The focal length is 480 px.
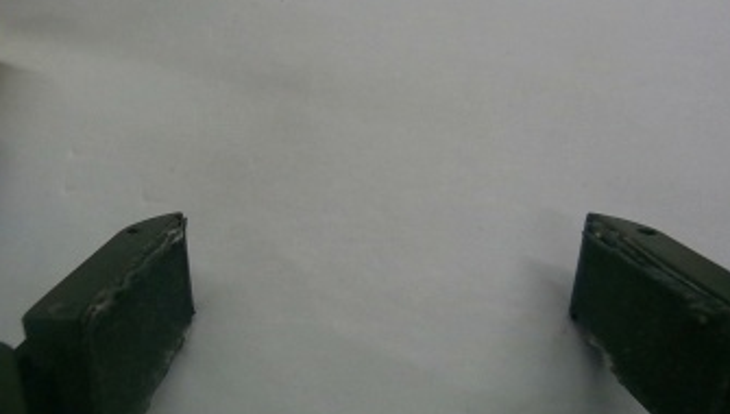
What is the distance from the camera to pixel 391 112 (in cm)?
13.0

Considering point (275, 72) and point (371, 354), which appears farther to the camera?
point (275, 72)

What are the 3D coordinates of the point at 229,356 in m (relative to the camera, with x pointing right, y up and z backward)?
(-0.026, -0.029, -0.091)

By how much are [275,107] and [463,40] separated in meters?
0.060

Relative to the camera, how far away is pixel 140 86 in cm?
13.0

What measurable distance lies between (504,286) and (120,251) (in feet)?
0.261

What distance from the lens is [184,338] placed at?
0.085m

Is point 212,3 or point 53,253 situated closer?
point 53,253

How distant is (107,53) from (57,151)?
0.116 ft

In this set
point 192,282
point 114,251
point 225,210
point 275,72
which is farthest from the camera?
point 275,72

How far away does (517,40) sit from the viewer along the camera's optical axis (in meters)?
0.145

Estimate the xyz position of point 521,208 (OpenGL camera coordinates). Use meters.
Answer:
(0.038, 0.000, -0.118)

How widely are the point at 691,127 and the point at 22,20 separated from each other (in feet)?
0.648

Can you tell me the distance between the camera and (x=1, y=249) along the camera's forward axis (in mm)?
105

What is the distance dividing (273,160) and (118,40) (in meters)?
0.065

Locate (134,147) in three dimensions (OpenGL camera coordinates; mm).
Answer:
(-60, 16, -120)

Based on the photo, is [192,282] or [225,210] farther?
[225,210]

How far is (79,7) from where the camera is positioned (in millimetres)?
144

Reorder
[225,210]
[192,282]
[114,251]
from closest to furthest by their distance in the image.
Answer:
[114,251] → [192,282] → [225,210]

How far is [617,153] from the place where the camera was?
0.417 ft

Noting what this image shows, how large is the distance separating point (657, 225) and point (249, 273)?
97mm

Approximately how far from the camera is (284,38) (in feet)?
0.463

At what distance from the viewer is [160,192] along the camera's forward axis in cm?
11.4
